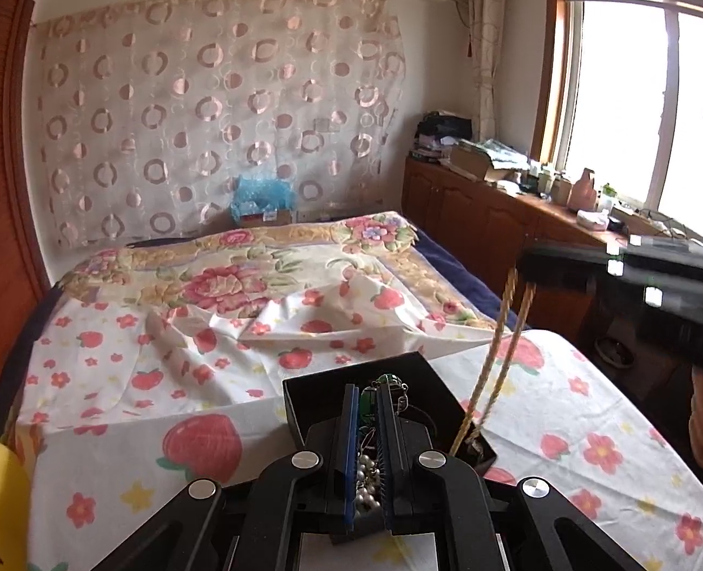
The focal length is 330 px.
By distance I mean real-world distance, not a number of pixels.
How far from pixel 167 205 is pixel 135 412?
1588 mm

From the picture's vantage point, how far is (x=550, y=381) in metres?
0.34

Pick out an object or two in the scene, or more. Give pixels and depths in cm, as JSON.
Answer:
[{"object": "black box", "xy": [422, 376], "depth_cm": 28.9}]

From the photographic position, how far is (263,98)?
165.3cm

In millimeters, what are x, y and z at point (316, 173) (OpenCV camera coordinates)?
(-219, -700, 1994)

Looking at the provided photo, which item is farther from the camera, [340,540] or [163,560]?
[340,540]

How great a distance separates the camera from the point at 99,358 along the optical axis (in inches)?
24.59

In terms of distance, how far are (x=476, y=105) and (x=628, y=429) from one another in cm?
209.4

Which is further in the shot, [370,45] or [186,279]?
[370,45]

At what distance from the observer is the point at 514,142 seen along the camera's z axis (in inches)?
69.47

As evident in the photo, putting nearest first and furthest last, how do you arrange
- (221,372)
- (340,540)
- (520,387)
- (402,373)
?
(340,540), (402,373), (520,387), (221,372)

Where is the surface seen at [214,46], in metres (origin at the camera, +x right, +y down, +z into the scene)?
(-0.764, -1.325, 1.368)

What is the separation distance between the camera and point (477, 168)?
1.64m

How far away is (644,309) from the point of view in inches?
3.18

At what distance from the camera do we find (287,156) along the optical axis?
6.224ft

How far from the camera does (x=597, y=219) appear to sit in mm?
1116

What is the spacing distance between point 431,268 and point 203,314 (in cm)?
78.5

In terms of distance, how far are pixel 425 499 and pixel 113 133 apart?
2076 millimetres
